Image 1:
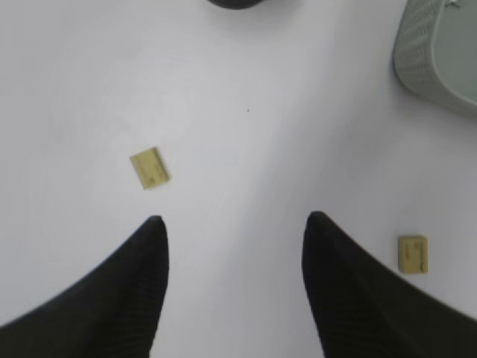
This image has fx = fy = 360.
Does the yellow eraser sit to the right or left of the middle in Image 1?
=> Left
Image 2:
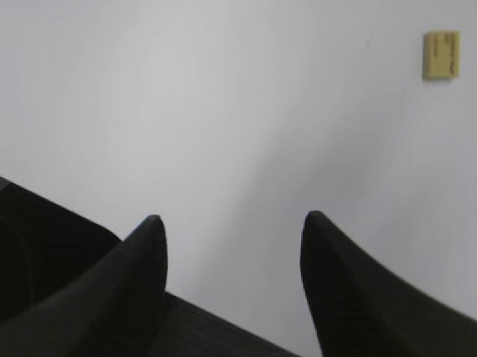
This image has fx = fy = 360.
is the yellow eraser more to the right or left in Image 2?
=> Right
